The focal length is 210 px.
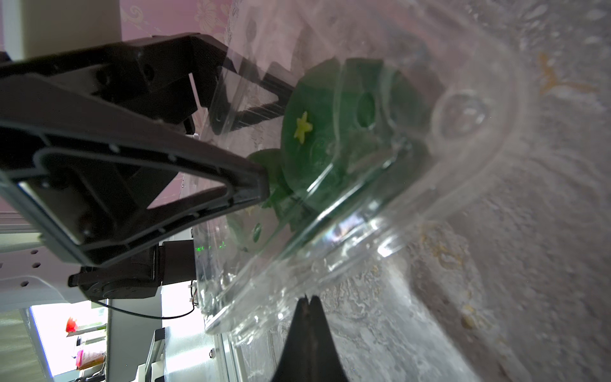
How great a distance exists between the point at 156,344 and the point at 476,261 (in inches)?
34.93

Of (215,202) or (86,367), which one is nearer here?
(215,202)

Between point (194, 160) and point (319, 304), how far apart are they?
0.236 feet

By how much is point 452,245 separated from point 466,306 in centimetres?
2.3

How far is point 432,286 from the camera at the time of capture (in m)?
0.10

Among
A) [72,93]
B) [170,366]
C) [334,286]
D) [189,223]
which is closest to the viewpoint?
[72,93]

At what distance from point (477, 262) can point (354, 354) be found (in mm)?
88

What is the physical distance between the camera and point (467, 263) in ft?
0.30

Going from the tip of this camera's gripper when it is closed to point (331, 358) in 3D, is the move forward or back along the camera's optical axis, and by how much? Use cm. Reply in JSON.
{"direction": "back", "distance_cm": 3.1}

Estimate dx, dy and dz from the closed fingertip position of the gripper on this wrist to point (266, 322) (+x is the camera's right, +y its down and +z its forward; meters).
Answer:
(-0.036, 0.065, 0.101)

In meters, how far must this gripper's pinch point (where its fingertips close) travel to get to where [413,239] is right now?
0.06

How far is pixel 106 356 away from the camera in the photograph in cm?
114.6

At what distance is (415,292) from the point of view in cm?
10.6

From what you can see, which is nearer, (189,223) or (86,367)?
(189,223)

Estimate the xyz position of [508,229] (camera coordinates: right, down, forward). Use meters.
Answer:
(0.077, 0.015, 0.082)

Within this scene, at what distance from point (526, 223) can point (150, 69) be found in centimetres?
19.4

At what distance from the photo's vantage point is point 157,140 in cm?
7.1

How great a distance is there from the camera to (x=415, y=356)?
0.10m

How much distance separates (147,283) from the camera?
30.6cm

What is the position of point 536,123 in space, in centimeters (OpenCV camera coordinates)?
(8.4, -2.2, 7.8)

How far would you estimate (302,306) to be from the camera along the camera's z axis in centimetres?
8.6

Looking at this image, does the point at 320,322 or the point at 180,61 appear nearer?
the point at 320,322

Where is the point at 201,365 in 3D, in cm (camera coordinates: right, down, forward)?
(-17.2, 27.6, 35.8)

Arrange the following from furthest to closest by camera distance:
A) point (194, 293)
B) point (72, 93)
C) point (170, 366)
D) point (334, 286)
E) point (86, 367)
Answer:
point (86, 367), point (170, 366), point (194, 293), point (334, 286), point (72, 93)

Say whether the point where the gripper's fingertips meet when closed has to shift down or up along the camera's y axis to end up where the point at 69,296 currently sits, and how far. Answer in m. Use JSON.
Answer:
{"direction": "down", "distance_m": 0.069}

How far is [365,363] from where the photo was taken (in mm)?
124

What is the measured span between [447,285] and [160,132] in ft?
0.42
